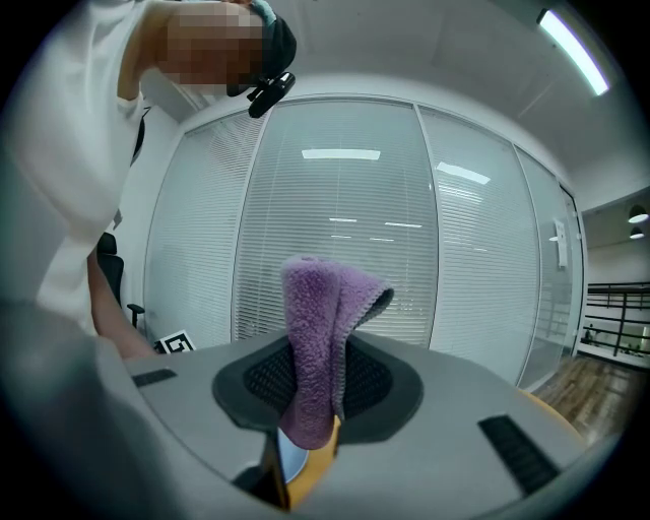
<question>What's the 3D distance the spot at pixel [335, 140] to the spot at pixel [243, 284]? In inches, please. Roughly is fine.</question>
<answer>roughly 40 in</answer>
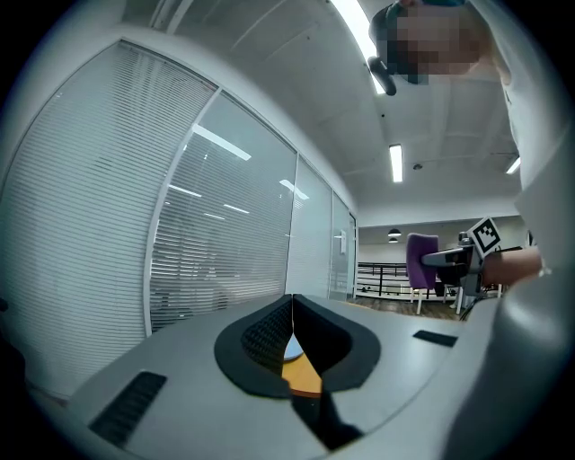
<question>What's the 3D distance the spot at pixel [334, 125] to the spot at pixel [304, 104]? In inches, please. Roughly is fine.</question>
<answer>roughly 30 in</answer>
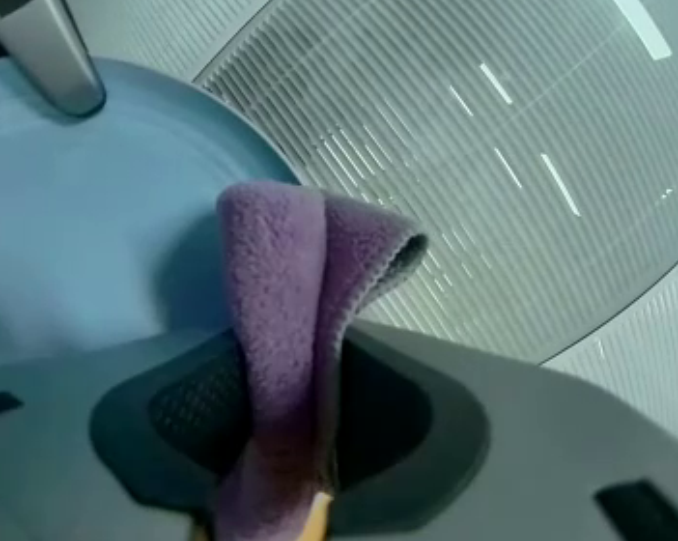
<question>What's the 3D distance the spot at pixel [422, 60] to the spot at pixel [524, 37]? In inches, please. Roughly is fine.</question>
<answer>roughly 9 in</answer>
